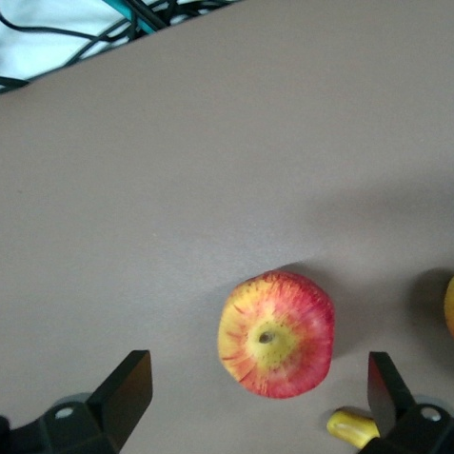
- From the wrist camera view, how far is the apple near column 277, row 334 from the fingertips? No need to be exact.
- I estimate 0.04 m.
